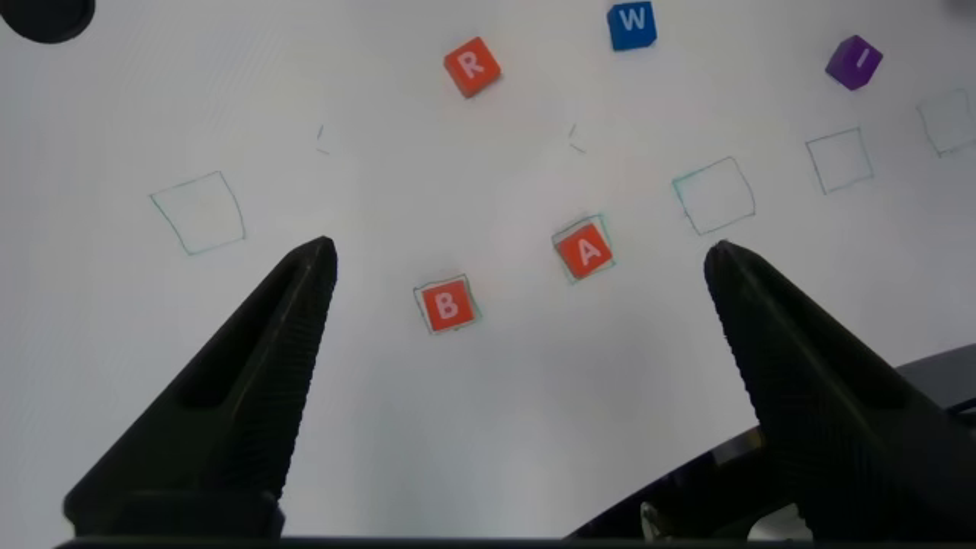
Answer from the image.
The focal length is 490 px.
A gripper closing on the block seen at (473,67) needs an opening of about 3 cm.
